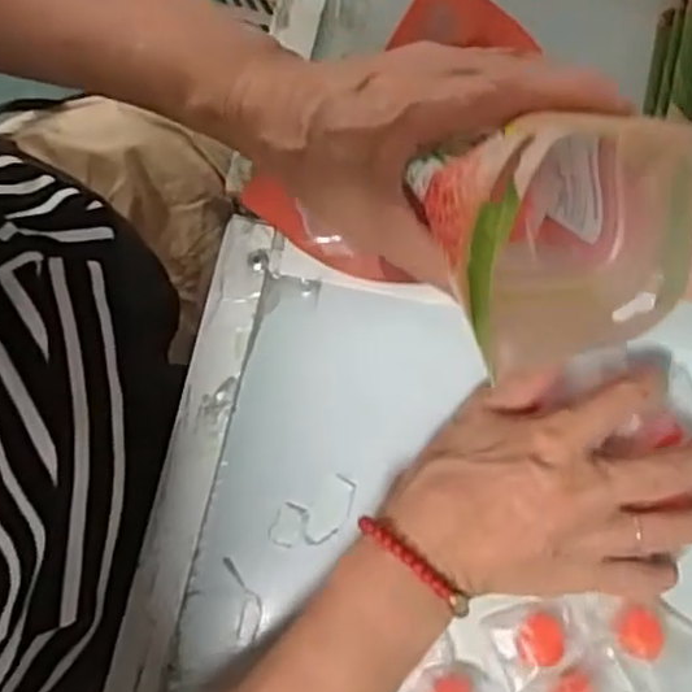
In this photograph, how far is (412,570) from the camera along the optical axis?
0.33 metres

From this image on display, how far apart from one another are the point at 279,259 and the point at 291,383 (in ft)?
0.20

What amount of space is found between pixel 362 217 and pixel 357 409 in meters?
0.13

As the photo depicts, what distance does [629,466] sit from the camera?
33.4cm

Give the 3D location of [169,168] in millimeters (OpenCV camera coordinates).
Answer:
(-107, -114, 512)

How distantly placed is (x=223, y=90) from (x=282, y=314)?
12.9 cm

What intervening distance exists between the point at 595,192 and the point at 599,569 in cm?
16.7

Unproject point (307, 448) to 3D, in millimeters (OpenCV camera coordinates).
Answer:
(-15, 46, 398)

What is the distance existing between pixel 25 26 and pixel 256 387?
7.24 inches

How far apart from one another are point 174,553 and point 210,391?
0.243ft

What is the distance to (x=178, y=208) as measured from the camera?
513 millimetres

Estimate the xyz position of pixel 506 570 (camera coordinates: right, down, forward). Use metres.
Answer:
(0.070, 0.093, 0.342)

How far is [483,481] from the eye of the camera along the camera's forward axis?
0.34m

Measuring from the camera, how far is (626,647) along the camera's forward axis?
0.36m

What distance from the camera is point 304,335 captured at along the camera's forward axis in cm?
40.0

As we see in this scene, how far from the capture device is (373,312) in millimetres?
396

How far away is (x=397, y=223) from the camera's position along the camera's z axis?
0.955 ft

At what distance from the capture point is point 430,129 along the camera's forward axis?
0.26 meters
